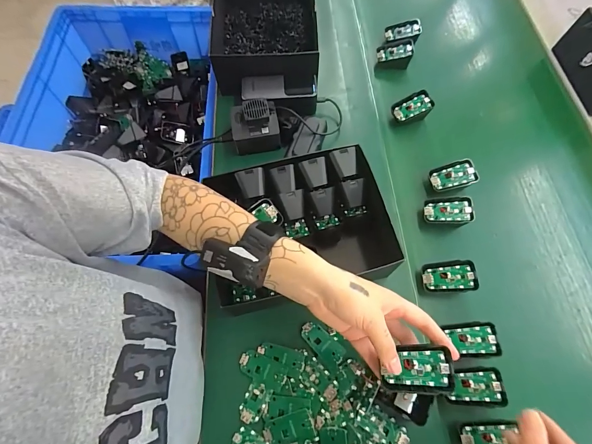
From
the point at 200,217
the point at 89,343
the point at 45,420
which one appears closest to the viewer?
the point at 45,420

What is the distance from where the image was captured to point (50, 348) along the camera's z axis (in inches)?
7.43

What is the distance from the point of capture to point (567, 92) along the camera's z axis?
63.0cm

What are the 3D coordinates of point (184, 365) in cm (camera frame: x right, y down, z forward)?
(-11.7, 15.0, 32.9)

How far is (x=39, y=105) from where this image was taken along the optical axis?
692mm

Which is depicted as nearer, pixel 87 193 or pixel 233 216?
pixel 87 193

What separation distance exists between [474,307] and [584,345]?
0.155 m

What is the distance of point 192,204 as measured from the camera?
0.343 meters

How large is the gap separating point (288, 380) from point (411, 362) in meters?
0.163

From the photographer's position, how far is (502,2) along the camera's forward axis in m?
1.066

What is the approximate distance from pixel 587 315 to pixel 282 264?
0.464m

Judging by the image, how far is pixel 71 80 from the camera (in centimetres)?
74.7

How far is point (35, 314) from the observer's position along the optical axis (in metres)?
0.191

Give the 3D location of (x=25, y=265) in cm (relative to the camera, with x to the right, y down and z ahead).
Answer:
(-17.3, 2.8, 20.0)

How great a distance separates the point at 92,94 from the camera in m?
0.769

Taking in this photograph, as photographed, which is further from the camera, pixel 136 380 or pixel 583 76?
pixel 583 76

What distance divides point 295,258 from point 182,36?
0.762m

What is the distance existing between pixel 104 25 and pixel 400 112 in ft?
2.507

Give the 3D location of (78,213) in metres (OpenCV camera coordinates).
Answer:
(-0.182, -0.007, 0.261)

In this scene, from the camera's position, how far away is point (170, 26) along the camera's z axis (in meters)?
0.781

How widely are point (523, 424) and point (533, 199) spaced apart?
0.391m

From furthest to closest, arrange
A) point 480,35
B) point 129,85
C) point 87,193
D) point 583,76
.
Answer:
1. point 480,35
2. point 129,85
3. point 583,76
4. point 87,193

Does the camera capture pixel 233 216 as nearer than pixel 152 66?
Yes
